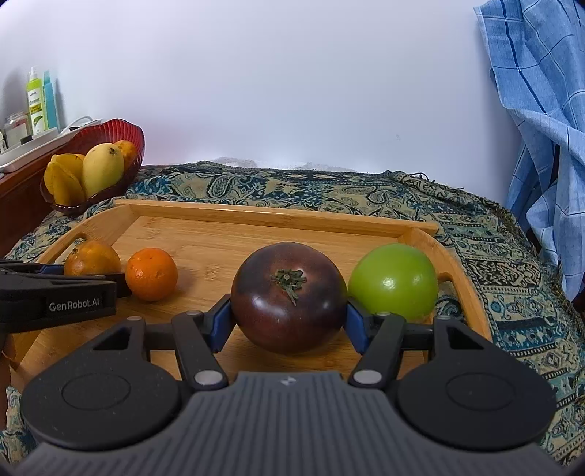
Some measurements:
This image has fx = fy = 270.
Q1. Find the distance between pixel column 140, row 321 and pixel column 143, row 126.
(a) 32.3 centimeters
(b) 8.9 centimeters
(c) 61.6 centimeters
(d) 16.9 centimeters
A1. c

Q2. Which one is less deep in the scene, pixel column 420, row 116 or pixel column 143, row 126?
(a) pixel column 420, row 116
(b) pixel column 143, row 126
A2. a

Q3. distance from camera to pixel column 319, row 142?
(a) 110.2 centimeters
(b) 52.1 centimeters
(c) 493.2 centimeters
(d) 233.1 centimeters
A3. b

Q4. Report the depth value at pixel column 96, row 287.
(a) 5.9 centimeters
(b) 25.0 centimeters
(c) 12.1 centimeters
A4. c

